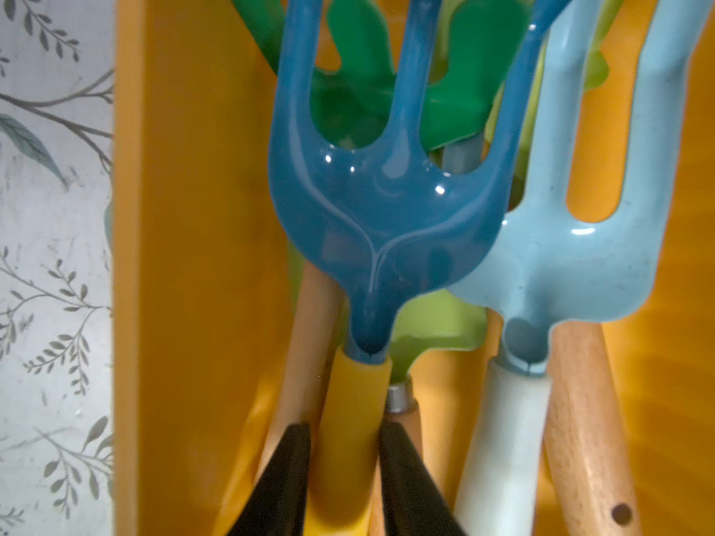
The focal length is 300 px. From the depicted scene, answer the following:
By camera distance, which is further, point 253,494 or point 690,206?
point 690,206

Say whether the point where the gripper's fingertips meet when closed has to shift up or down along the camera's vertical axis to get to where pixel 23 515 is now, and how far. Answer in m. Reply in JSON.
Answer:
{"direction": "down", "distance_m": 0.053}

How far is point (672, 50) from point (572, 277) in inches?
2.44

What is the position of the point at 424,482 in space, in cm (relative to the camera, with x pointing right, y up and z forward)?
(1.5, -4.6, 7.1)

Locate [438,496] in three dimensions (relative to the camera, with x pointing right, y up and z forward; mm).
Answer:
(18, -47, 68)

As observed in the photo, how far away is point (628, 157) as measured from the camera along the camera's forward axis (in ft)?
0.30

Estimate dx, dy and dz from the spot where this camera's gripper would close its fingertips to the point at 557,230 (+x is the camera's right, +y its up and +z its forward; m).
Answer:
(0.068, 0.061, 0.003)

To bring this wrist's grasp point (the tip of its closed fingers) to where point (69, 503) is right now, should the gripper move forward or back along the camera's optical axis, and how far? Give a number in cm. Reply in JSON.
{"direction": "forward", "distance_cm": 3.0}

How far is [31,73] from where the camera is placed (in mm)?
114

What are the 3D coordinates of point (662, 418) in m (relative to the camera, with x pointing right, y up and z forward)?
(0.107, -0.050, 0.113)

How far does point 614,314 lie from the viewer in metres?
0.10

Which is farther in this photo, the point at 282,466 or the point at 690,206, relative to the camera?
the point at 690,206

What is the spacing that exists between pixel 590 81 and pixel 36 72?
209 millimetres

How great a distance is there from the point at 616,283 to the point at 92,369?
19.6 centimetres

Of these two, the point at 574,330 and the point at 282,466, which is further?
the point at 574,330

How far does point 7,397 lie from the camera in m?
0.12

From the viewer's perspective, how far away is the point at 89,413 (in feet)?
0.40

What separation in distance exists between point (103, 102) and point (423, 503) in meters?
0.17

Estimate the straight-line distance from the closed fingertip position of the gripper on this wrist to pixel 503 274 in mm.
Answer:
72

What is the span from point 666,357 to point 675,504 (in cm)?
4.6

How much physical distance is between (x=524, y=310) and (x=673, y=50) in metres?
0.08

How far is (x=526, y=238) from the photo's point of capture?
0.10 m

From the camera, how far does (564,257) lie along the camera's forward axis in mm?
98

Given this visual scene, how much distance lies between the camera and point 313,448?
86 millimetres

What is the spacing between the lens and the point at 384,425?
91 millimetres
